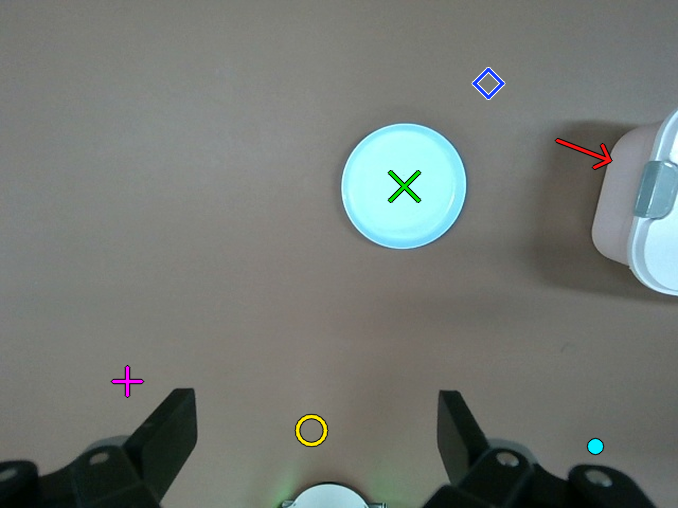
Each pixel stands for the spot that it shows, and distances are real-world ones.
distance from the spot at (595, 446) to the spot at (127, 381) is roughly 814 mm
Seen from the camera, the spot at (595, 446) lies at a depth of 696 mm.
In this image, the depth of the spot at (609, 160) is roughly 599 mm.
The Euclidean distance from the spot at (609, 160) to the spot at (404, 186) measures 303 mm.
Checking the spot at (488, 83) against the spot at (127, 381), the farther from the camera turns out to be the spot at (127, 381).
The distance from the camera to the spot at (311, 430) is 711 mm.
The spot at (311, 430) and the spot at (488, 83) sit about 628 mm from each other.
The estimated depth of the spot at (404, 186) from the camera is 625 mm.
